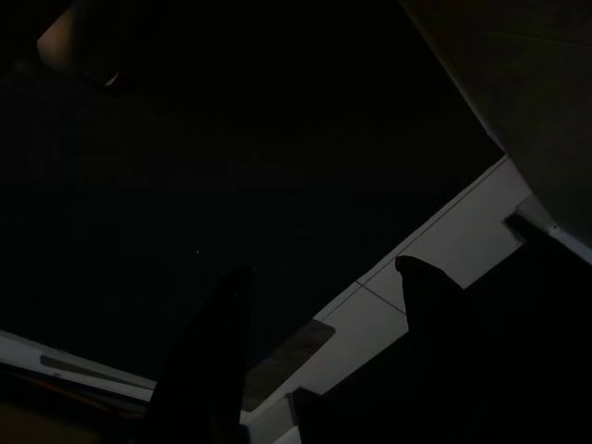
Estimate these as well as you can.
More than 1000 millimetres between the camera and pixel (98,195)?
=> No.
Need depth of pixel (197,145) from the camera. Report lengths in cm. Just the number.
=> 61.6
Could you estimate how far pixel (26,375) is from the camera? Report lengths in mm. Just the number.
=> 917
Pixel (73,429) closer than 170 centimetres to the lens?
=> Yes.
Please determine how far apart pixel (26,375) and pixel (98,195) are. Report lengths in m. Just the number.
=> 0.609
